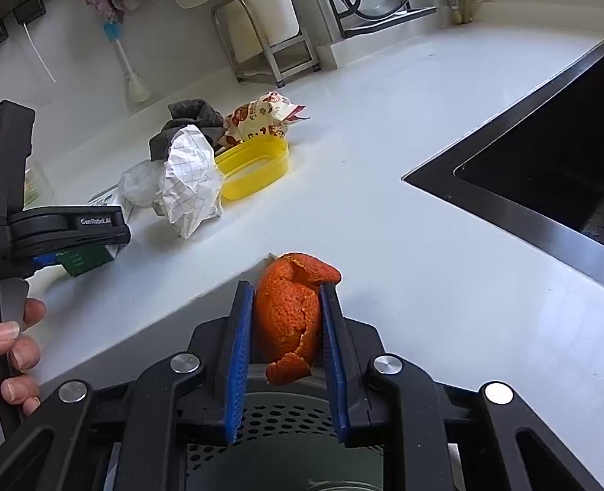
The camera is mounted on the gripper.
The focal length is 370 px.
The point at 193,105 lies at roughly three hundred ten millimetres from the camera.
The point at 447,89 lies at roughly three hundred twenty-three millimetres from the camera.
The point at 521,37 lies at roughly three hundred ninety-seven millimetres from the camera.
